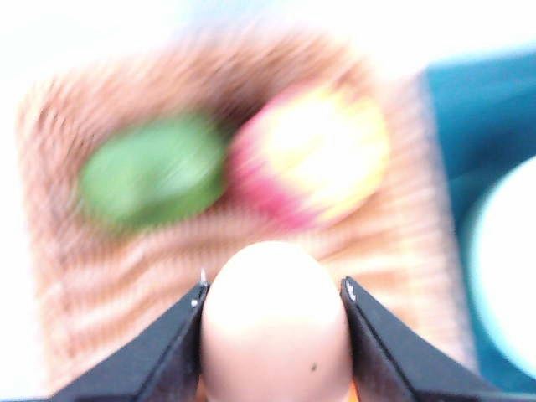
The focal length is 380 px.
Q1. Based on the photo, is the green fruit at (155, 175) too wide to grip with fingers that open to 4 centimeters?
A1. yes

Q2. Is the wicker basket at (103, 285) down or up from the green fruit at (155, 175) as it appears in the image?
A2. down

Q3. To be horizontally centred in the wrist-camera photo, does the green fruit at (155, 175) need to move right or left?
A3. right

